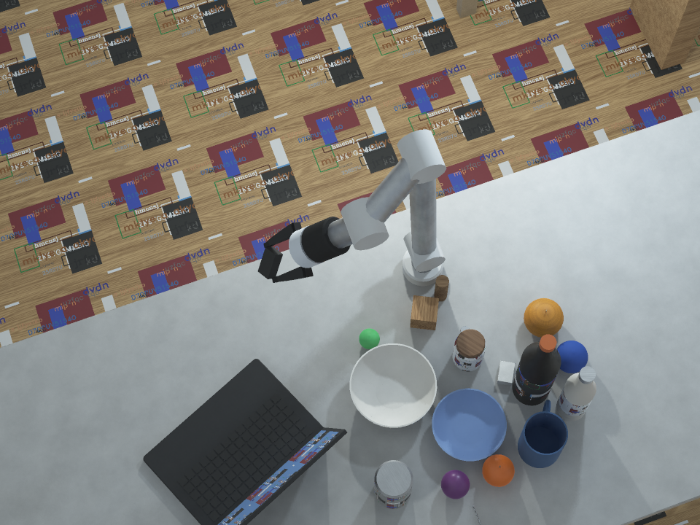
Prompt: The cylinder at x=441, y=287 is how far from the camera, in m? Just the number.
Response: 2.82

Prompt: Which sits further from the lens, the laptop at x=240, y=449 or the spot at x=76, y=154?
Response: spot at x=76, y=154

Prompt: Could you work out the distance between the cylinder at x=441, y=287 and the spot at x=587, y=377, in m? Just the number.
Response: 0.38

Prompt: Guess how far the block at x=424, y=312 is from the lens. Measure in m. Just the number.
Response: 2.83

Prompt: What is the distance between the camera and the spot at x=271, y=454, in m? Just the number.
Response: 2.77

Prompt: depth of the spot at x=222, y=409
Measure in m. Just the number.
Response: 2.81

